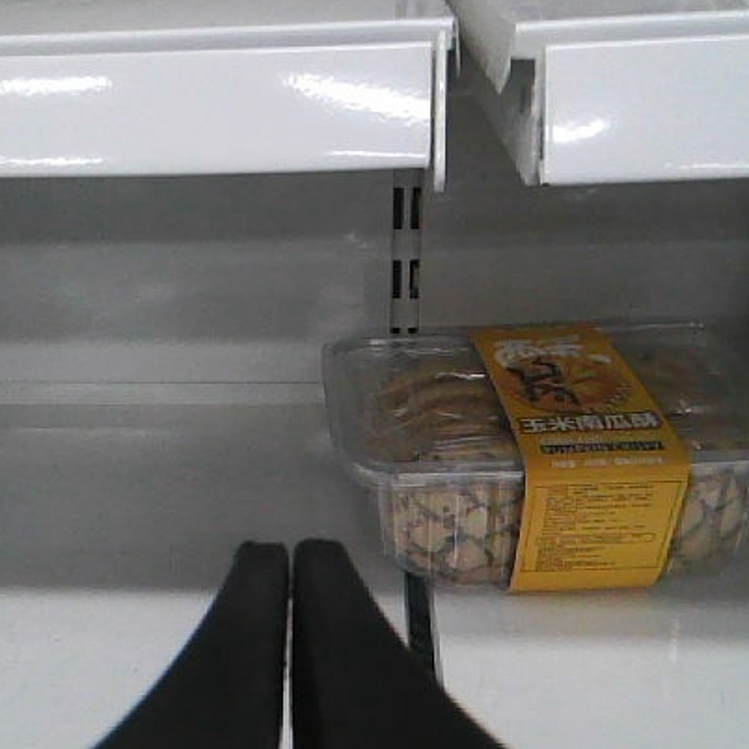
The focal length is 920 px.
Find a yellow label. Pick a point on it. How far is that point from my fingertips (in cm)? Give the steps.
Where the fingertips would meet: at (285, 606), depth ~ 12.0 cm
Yellow label: at (600, 449), depth ~ 40.9 cm
Ahead = object depth - fingertip depth = 40.9 - 12.0 = 28.9 cm
Right of the fingertips ~ 14.0 cm
Down from the fingertips ~ 0.2 cm
Distance = sqrt(ahead**2 + right**2 + down**2) = sqrt(28.9**2 + 14.0**2 + 0.2**2) = 32.1 cm
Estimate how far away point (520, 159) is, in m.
0.22
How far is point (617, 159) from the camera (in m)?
0.19
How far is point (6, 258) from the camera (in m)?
0.63
